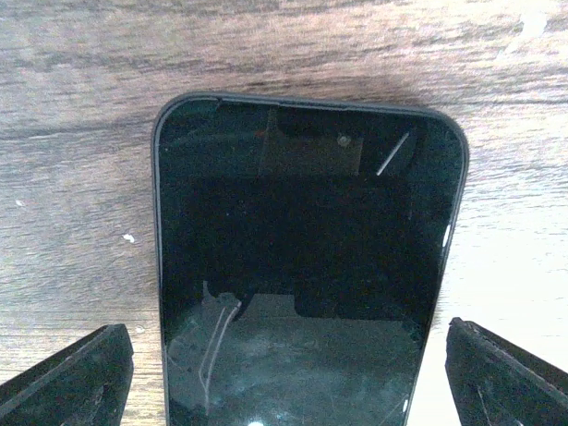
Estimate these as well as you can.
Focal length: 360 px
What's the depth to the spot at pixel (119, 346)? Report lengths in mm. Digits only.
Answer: 88
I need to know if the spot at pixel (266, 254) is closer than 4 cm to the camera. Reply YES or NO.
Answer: NO
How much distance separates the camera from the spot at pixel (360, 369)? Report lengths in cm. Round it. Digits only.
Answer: 10
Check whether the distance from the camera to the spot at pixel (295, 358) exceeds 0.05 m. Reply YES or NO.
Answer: YES
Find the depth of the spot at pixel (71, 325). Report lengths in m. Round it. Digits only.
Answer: 0.11
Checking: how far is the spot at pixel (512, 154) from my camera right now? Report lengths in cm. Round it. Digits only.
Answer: 9
